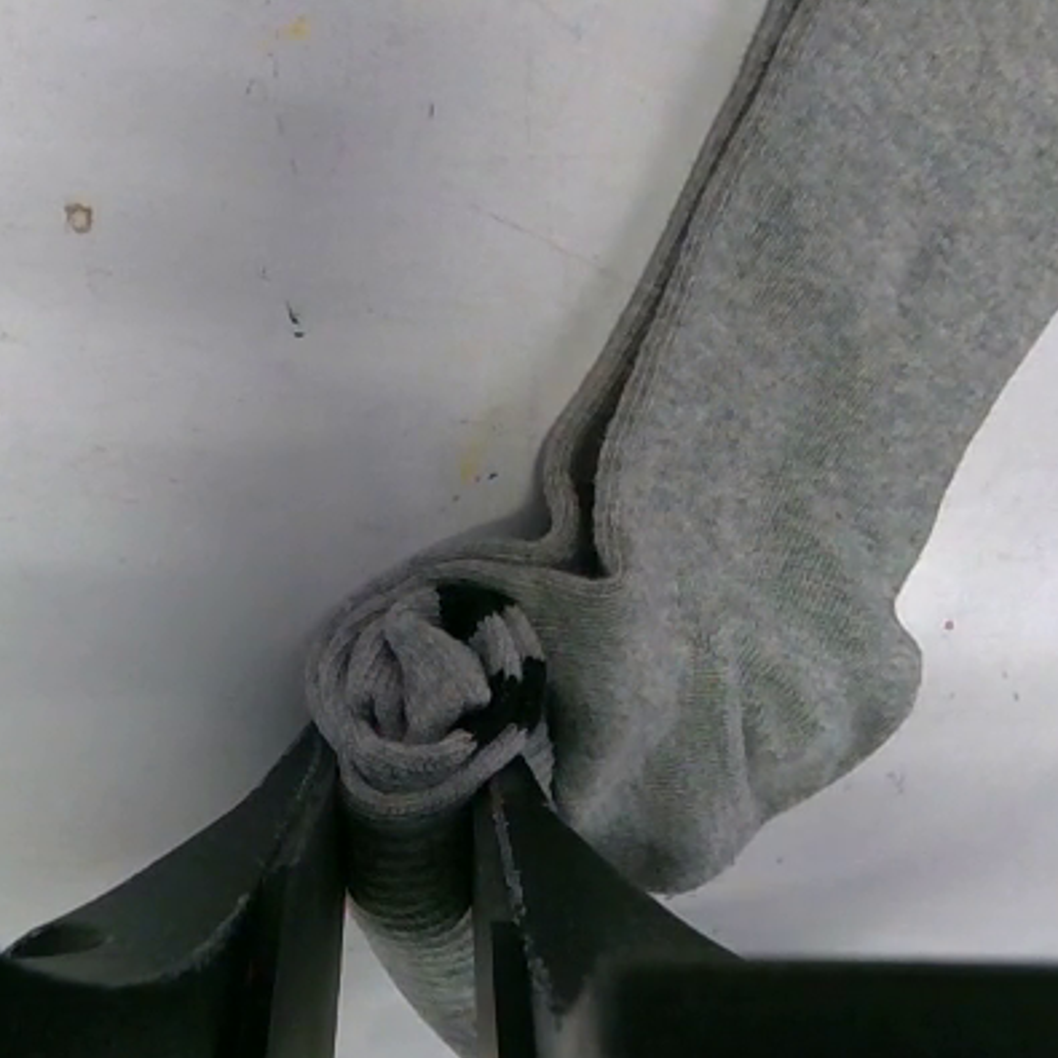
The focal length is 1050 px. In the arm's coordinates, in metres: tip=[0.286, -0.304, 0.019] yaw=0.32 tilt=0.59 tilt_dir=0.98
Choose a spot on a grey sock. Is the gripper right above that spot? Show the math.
Grey sock: pixel (933, 143)
Going straight down, the gripper lands at: (380, 705)
Error right in the image ≈ 0.081 m
Error up in the image ≈ 0.075 m
Image right, in the arm's axes = (cos(yaw), sin(yaw)) = (cos(0.32), sin(0.32)) = (0.949, 0.315)
Image up, in the arm's axes = (-sin(yaw), cos(yaw)) = (-0.315, 0.949)
Move = error right · image right + error up · image up = 0.081 · (0.949, 0.315) + 0.075 · (-0.315, 0.949) = (0.053, 0.097) m
Goal = tip + move = (0.286, -0.304) + (0.053, 0.097) = (0.339, -0.207) m
Distance to move = √(0.053² + 0.097²) = 0.111 m
Lined up (within 0.02 m)? 0.111 ≥ 0.02, so no
